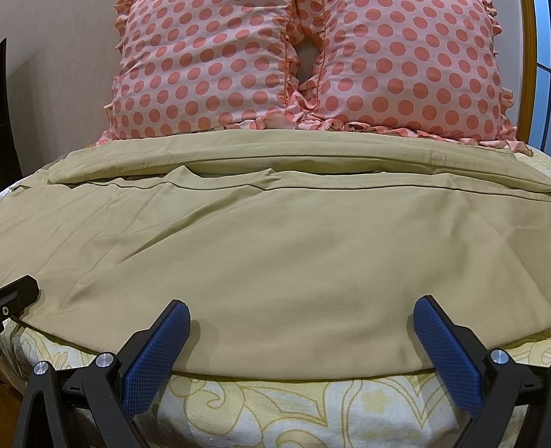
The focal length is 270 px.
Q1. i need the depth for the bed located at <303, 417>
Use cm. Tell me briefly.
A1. The bed located at <303, 417> is at a depth of 7.6 cm.

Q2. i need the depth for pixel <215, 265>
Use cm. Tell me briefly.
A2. Pixel <215, 265> is at a depth of 14.9 cm.

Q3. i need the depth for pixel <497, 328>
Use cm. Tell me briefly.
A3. Pixel <497, 328> is at a depth of 8.6 cm.

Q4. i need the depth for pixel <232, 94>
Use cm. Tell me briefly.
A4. Pixel <232, 94> is at a depth of 45.4 cm.

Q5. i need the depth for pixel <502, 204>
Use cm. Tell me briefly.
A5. Pixel <502, 204> is at a depth of 17.8 cm.

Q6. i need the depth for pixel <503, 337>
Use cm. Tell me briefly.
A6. Pixel <503, 337> is at a depth of 8.2 cm.

